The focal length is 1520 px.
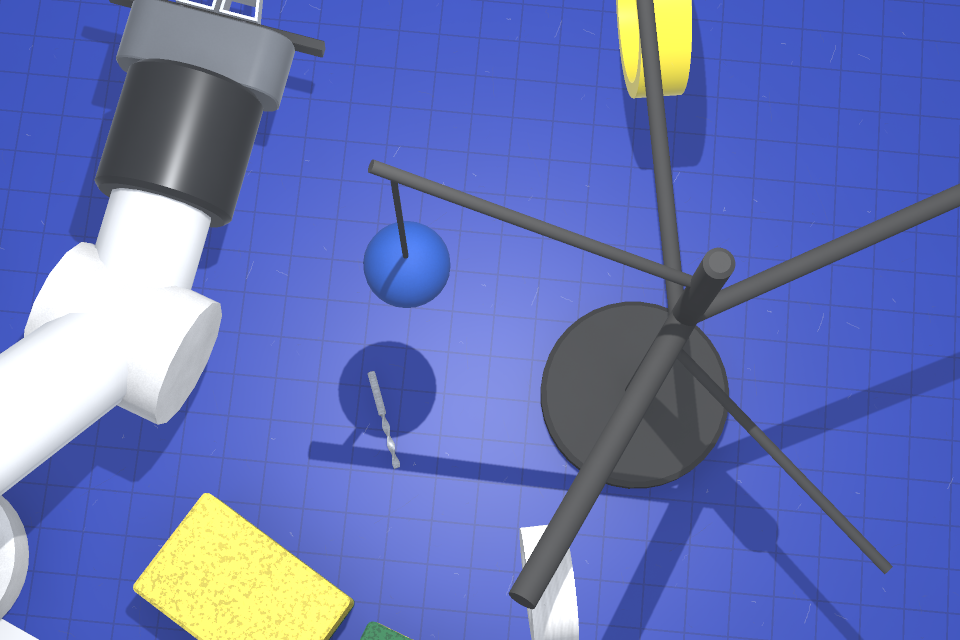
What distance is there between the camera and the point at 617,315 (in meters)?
0.875

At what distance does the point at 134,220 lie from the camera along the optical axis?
775 mm

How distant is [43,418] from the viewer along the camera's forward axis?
2.335ft

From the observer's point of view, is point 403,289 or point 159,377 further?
point 159,377

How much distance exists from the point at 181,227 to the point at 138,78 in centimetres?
8.1

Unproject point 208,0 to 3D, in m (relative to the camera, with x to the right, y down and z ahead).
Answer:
(-0.166, -0.195, 0.929)

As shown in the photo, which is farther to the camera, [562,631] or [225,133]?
[225,133]

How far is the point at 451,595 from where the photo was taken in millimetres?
854

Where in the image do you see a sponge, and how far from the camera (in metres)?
[238, 582], 0.817 metres

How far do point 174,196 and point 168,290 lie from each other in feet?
0.157

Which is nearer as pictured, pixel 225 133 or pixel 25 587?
pixel 225 133

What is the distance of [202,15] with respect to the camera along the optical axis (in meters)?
0.800

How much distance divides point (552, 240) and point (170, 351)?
25.2 centimetres

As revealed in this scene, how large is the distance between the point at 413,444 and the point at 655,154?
26.0 centimetres

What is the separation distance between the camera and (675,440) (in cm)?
86.0

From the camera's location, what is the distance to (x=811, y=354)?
885 mm

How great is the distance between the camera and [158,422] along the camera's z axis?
30.74 inches

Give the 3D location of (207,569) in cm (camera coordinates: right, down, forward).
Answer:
(-14.6, 13.4, 81.9)
